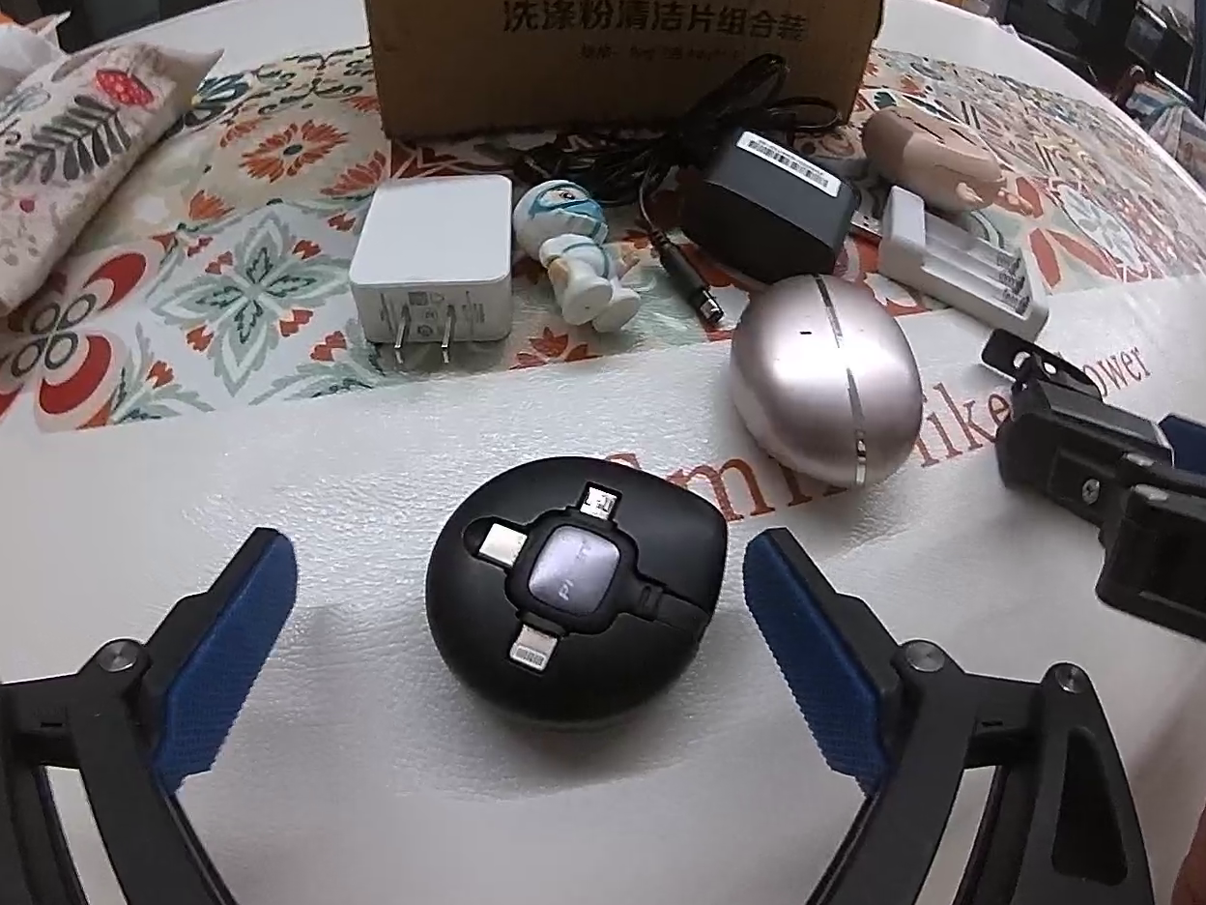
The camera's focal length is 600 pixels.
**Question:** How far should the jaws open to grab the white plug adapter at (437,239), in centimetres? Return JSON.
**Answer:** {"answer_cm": 4.3}

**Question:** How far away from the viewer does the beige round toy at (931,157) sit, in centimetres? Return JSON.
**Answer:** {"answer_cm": 18.5}

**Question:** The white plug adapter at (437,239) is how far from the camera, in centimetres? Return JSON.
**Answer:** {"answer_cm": 16.2}

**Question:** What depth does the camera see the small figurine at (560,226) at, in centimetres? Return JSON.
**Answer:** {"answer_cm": 16.5}

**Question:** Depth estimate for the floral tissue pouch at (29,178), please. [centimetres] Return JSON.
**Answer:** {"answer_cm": 17.4}

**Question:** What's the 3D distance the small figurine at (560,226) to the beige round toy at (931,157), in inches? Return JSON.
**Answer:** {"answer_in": 6.4}

